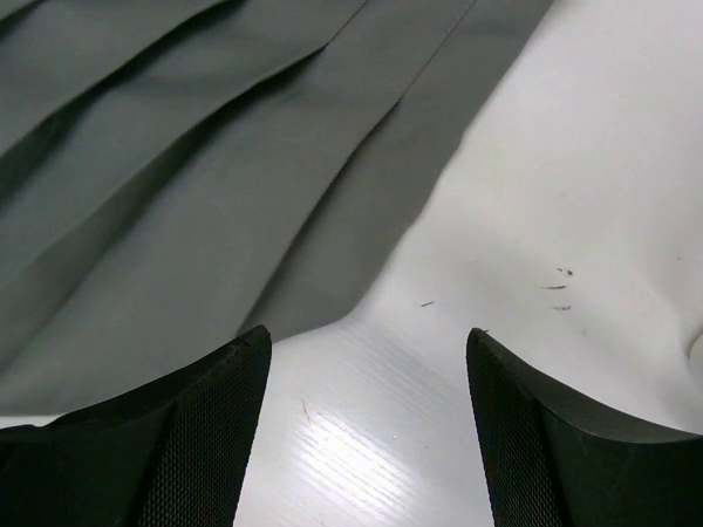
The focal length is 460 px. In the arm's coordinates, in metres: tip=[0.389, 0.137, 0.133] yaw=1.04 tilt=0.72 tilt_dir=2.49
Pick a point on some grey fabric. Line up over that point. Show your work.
Grey fabric: at (76, 202)
Where the gripper would land: (354, 279)
Gap right in the picture ≈ -0.143 m
Gap up in the picture ≈ 0.045 m
Picture right, in the arm's axes = (cos(yaw), sin(yaw)) = (cos(1.04), sin(1.04)) = (0.506, 0.862)
Picture up, in the arm's axes = (-sin(yaw), cos(yaw)) = (-0.862, 0.506)
Move = gap right × picture right + gap up × picture up = -0.143 × (0.506, 0.862) + 0.045 × (-0.862, 0.506) = (-0.111, -0.100) m
Goal = tip + move = (0.389, 0.137) + (-0.111, -0.100) = (0.278, 0.037) m
Length of the move = √((-0.111)² + (-0.100)²) = 0.149 m
Lined up to begin with (within 0.02 m)? 0.149 ≥ 0.02, so no
